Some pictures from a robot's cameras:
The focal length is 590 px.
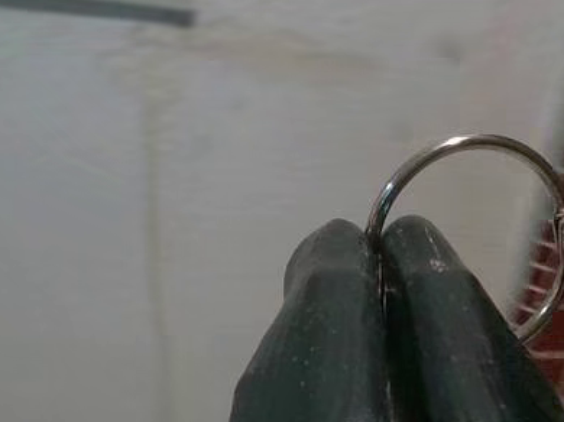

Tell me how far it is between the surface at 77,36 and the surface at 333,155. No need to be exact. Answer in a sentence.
The surface at 77,36 and the surface at 333,155 are 17 cm apart.
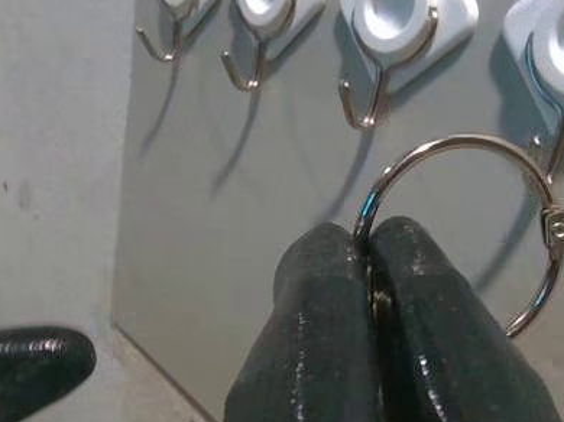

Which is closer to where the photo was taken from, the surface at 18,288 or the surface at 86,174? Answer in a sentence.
Comparing the surface at 18,288 and the surface at 86,174, the smaller distance from the camera belongs to the surface at 86,174.
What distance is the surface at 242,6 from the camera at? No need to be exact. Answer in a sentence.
The distance from the camera to the surface at 242,6 is 21 cm.
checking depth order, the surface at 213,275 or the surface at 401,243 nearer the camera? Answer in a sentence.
Weighing the surface at 213,275 against the surface at 401,243 for camera distance, the nearer is the surface at 401,243.
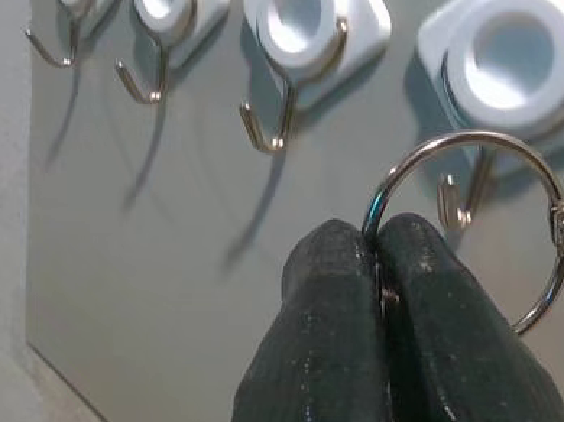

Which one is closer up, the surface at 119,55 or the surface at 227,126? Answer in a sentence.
Of the surface at 227,126 and the surface at 119,55, the one nearer the lens is the surface at 227,126.
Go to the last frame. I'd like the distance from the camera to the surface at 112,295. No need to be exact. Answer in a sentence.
The depth of the surface at 112,295 is 25 cm.
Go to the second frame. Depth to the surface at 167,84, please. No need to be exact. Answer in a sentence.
In camera coordinates, the surface at 167,84 has a depth of 27 cm.
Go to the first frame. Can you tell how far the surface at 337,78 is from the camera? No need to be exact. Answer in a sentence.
The surface at 337,78 is at a depth of 36 cm.
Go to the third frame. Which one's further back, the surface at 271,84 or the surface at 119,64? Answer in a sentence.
Between the surface at 271,84 and the surface at 119,64, the more distant from the lens is the surface at 119,64.
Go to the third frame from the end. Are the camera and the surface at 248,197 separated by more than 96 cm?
No
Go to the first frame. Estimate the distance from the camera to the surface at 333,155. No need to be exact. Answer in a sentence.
The camera's distance to the surface at 333,155 comes out to 38 cm.
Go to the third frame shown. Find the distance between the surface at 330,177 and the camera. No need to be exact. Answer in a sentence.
In camera coordinates, the surface at 330,177 has a depth of 16 cm.
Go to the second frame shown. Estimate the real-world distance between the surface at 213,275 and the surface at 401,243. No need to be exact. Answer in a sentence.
Going straight from the surface at 213,275 to the surface at 401,243 covers 17 cm.
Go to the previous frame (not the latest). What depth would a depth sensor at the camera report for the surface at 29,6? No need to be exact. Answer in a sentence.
The depth of the surface at 29,6 is 37 cm.
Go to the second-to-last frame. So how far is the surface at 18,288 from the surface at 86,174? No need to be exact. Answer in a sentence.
Taking depth into account, the surface at 18,288 and the surface at 86,174 are 14 cm apart.
